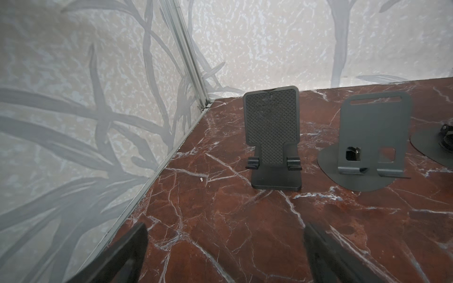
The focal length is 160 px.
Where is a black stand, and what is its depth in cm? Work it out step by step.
Pixel: (271, 106)
Edges: (270, 89), (274, 189)
Size in the image = √((274 - 270)² + (189 - 89)²) = 100 px
Physical size ≈ 12.6 cm
Depth = focal length × physical size / size in the image = 160 × 12.6 / 100 = 20.2 cm
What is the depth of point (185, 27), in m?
0.444
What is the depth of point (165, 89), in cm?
43.1
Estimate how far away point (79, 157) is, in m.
0.271
